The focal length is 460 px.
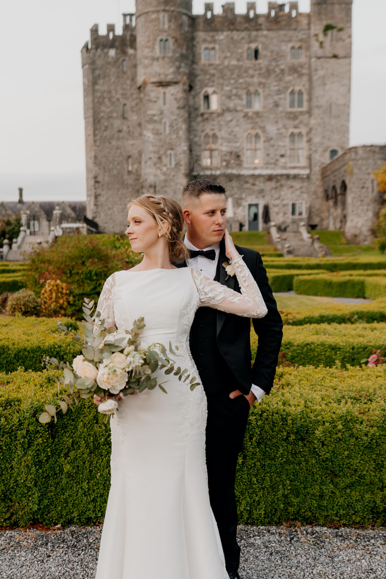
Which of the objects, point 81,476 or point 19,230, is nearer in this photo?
point 81,476

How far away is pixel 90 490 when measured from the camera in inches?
137

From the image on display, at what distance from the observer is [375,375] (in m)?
4.37

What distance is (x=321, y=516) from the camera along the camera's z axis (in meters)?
3.49

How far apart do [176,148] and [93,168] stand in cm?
757

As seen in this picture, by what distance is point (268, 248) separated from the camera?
30014 mm

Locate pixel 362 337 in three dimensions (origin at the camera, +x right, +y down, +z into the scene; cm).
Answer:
(214, 61, 581)

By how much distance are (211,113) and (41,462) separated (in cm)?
3660

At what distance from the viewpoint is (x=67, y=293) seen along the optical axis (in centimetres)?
983

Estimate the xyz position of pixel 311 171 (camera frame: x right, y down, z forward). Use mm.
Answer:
(9263, -9206, 36659)

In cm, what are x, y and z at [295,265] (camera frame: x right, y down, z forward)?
(431, -98, 1940)

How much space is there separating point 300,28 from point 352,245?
1796 centimetres

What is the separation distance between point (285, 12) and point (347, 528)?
132 feet

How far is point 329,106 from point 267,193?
7947 millimetres

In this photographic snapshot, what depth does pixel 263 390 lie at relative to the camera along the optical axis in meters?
2.59

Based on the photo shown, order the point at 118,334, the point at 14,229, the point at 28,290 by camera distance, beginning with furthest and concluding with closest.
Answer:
1. the point at 14,229
2. the point at 28,290
3. the point at 118,334

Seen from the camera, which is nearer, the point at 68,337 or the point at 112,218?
the point at 68,337

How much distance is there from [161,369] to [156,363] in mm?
222

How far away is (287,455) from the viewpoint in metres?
3.48

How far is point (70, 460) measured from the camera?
345cm

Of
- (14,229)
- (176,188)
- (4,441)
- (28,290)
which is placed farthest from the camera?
(14,229)

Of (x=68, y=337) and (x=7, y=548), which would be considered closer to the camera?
(x=7, y=548)

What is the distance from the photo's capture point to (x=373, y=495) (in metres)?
3.47
